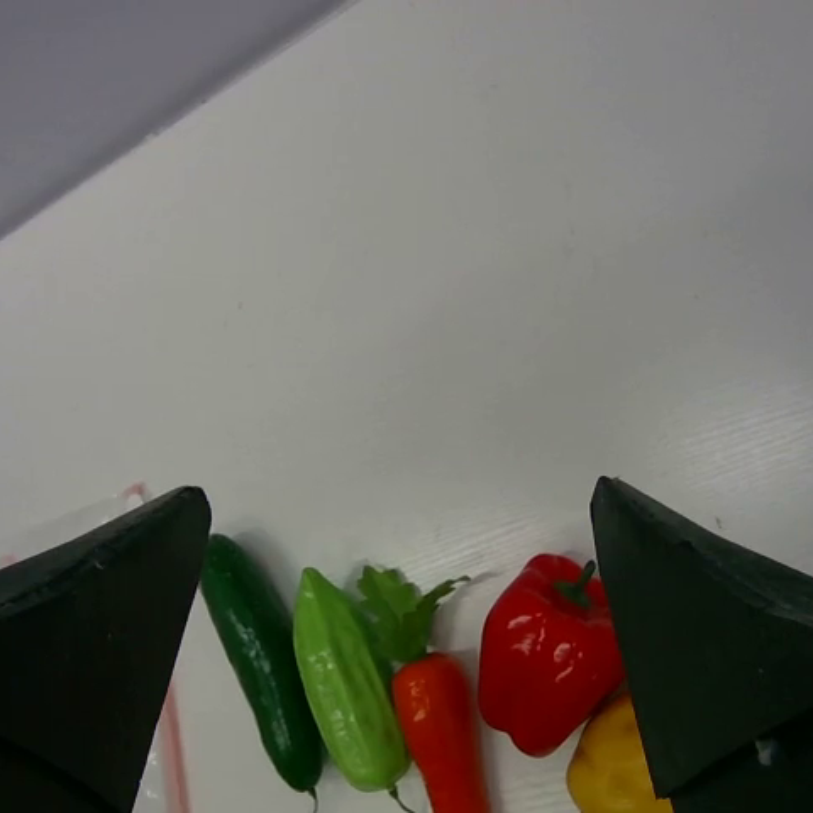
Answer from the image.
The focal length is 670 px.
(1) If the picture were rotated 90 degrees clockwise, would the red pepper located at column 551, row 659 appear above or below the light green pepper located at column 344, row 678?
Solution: Below
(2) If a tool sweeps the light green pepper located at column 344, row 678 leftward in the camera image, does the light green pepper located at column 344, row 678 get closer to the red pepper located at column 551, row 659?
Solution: No
